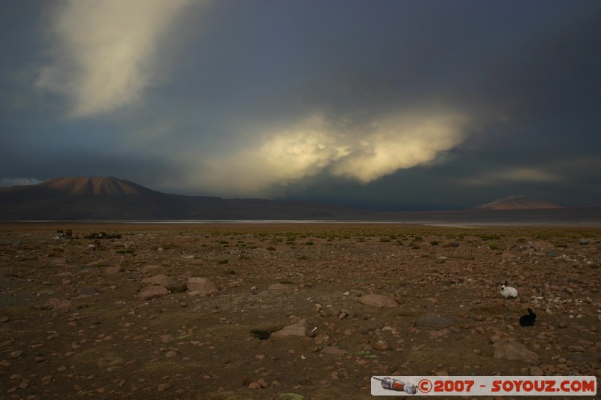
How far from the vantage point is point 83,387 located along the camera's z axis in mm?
5688

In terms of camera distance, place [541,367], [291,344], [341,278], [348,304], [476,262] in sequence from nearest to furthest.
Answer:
[541,367]
[291,344]
[348,304]
[341,278]
[476,262]

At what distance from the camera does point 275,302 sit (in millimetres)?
10266

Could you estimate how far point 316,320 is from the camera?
28.3 ft

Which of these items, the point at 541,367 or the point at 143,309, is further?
the point at 143,309

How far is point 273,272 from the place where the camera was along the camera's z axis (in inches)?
606

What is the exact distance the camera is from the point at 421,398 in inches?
207

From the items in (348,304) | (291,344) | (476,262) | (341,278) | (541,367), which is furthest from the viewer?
(476,262)

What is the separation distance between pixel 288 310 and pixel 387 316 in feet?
8.44

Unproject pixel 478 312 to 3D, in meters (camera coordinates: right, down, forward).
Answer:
(4.45, 2.81, 8.91)

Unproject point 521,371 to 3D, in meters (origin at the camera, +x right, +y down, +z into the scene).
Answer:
(3.59, 2.80, 5.81)

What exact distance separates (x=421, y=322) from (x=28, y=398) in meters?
7.37

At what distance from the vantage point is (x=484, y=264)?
53.4 ft

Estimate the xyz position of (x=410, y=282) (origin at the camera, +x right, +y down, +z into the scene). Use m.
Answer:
(3.85, 2.89, 12.52)

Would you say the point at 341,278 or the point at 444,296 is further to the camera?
the point at 341,278

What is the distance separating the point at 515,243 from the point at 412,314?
2539 centimetres

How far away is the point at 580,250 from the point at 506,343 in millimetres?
18180

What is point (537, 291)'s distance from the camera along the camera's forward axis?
10.5 m

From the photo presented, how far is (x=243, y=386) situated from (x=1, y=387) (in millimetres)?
3810

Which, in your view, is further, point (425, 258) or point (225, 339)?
point (425, 258)

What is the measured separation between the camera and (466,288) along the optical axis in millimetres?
11422

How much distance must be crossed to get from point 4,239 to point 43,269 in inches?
1111

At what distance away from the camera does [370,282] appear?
1277 centimetres
